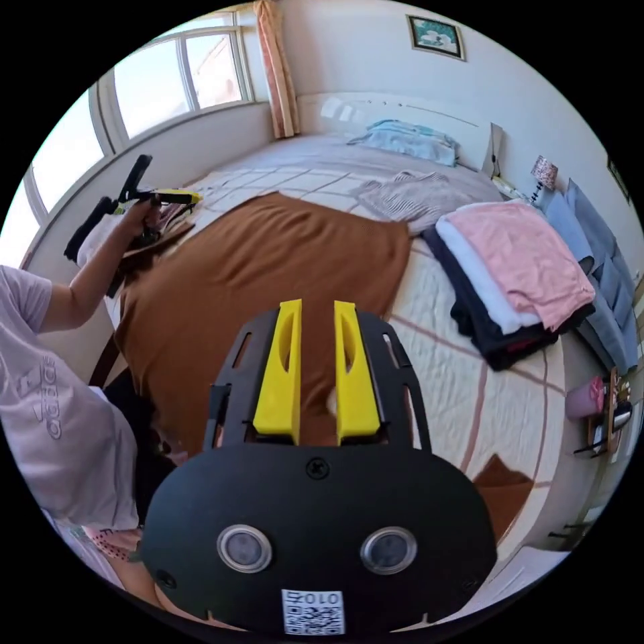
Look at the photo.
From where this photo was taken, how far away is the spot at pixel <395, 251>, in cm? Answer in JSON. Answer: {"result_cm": 36.3}
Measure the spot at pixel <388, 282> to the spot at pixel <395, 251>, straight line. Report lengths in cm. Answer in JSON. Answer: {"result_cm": 9.3}
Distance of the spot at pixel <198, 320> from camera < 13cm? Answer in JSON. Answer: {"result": false}
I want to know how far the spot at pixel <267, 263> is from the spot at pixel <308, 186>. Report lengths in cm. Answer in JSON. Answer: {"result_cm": 45.5}
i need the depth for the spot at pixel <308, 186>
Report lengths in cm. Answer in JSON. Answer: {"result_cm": 58.6}
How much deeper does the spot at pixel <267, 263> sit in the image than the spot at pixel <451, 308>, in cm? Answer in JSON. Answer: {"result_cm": 6.4}
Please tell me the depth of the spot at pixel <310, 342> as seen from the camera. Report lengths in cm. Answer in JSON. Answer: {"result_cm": 27.5}
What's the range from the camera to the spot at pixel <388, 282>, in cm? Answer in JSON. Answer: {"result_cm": 32.5}
